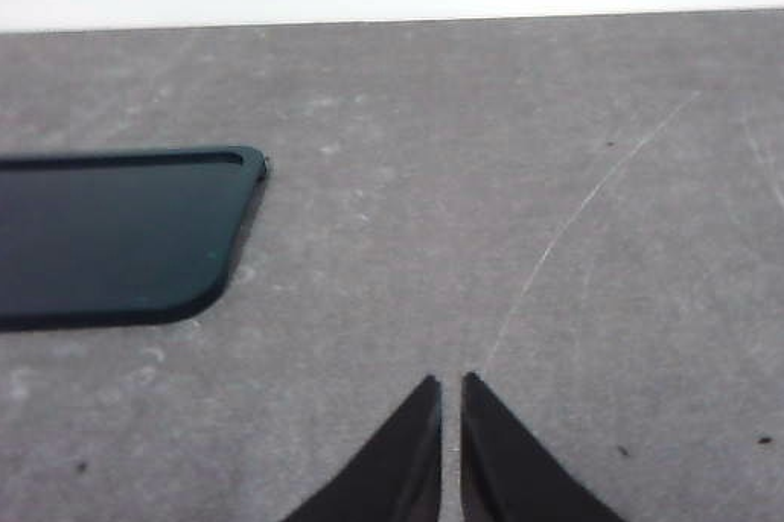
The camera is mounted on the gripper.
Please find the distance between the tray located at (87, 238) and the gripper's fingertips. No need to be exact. ~0.31 meters
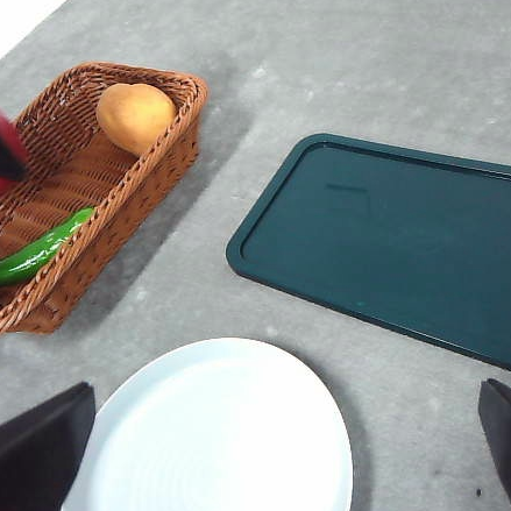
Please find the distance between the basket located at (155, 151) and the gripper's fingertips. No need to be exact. ~0.36 meters
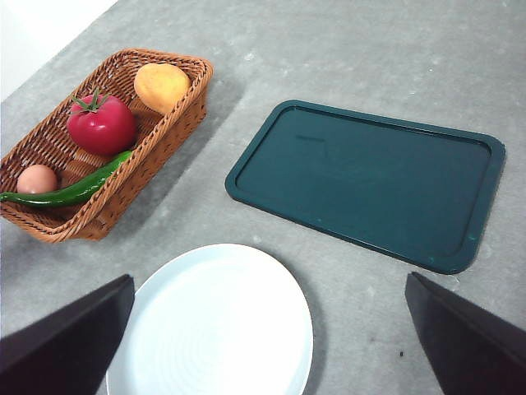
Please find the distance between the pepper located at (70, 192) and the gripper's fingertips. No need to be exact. ~0.40 meters
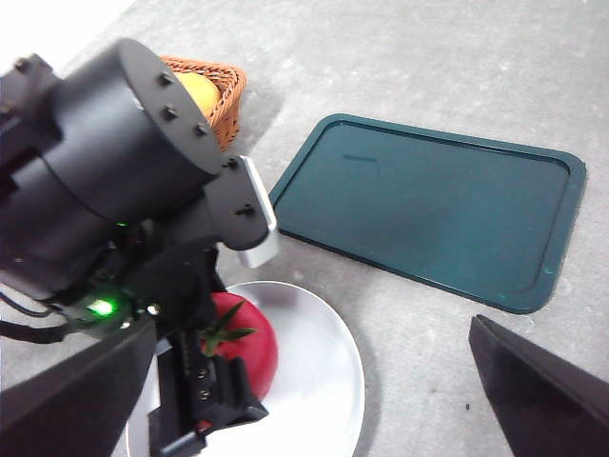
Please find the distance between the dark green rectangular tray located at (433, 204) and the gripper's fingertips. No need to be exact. ~0.29 meters
